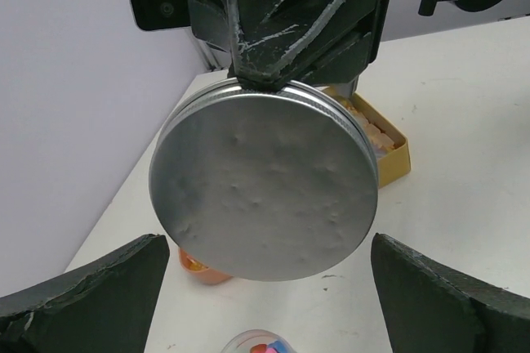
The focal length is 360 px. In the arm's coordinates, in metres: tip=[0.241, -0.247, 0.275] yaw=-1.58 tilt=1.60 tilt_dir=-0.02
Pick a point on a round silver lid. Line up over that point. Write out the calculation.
Round silver lid: pixel (264, 172)
Going straight down, the gripper lands at: (266, 243)
Offset right in the image ~ 0.012 m
Offset up in the image ~ 0.002 m
Image right, in the arm's axes = (cos(yaw), sin(yaw)) = (cos(-1.58), sin(-1.58)) = (-0.009, -1.000)
Image up, in the arm's axes = (-sin(yaw), cos(yaw)) = (1.000, -0.009)
Move = offset right * image right + offset up * image up = 0.012 * (-0.009, -1.000) + 0.002 * (1.000, -0.009) = (0.002, -0.012) m
Goal = tip + move = (0.241, -0.247) + (0.002, -0.012) = (0.243, -0.259) m
Length of the move = sqrt(0.002**2 + (-0.012)**2) = 0.012 m
Lined up before moving (within 0.02 m)? 0.012 < 0.02, so yes
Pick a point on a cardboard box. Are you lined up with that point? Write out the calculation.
Cardboard box: pixel (394, 163)
Going straight down, the gripper lands at: (266, 243)
Offset right in the image ~ 0.090 m
Offset up in the image ~ 0.245 m
Image right, in the arm's axes = (cos(yaw), sin(yaw)) = (cos(-1.58), sin(-1.58)) = (-0.009, -1.000)
Image up, in the arm's axes = (-sin(yaw), cos(yaw)) = (1.000, -0.009)
Move = offset right * image right + offset up * image up = 0.090 * (-0.009, -1.000) + 0.245 * (1.000, -0.009) = (0.244, -0.092) m
Goal = tip + move = (0.241, -0.247) + (0.244, -0.092) = (0.485, -0.339) m
Length of the move = sqrt(0.244**2 + (-0.092)**2) = 0.261 m
Lined up (within 0.02 m)? 0.261 >= 0.02, so no
